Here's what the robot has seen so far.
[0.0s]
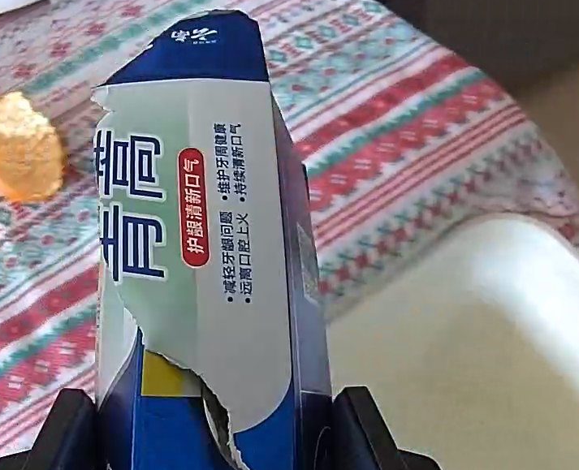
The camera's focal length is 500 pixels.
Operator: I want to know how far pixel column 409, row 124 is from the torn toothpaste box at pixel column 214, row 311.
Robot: 0.222 m
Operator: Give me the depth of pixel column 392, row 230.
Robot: 0.257 m
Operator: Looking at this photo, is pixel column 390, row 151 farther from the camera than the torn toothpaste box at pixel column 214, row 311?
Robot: yes
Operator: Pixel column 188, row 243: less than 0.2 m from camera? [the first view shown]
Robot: yes
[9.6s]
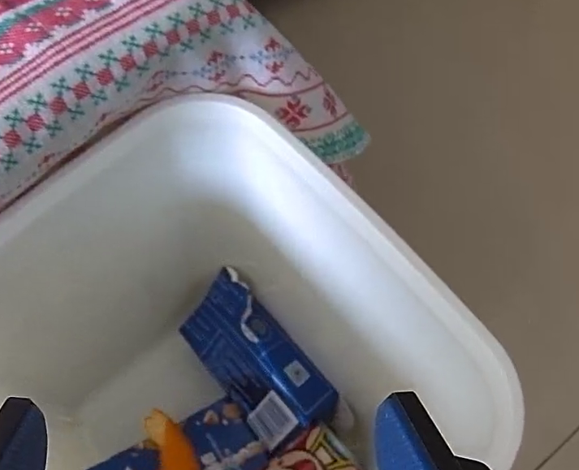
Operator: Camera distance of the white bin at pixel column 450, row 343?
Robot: 0.240 m
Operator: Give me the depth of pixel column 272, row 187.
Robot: 0.286 m
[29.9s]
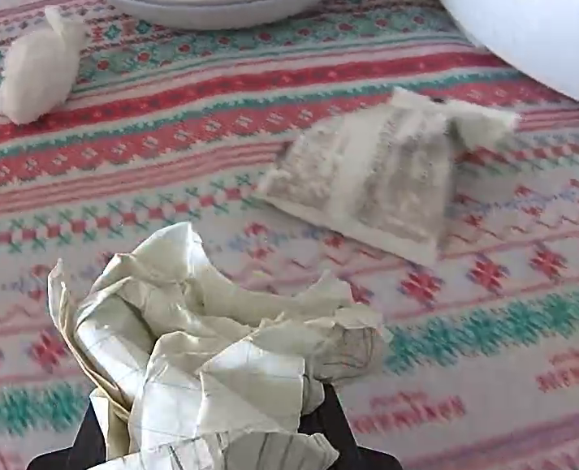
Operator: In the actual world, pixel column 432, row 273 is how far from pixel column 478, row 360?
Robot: 0.038 m
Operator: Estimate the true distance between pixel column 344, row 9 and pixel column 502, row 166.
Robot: 0.135 m
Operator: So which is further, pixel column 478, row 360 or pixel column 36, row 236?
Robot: pixel column 36, row 236
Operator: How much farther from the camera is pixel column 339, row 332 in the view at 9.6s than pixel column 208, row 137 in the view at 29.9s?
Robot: 0.079 m
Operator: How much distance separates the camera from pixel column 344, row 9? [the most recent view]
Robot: 0.313 m
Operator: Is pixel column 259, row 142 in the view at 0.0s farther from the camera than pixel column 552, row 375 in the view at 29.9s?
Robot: no
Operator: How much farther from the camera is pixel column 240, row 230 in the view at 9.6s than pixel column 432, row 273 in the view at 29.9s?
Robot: 0.134 m
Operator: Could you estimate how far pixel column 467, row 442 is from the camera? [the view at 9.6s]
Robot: 0.237 m
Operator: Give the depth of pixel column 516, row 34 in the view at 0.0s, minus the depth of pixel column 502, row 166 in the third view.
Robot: 0.302 m
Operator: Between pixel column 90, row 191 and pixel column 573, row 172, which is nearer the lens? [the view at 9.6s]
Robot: pixel column 90, row 191
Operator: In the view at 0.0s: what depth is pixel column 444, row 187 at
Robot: 0.265 m
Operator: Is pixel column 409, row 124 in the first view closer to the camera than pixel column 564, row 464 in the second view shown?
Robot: yes
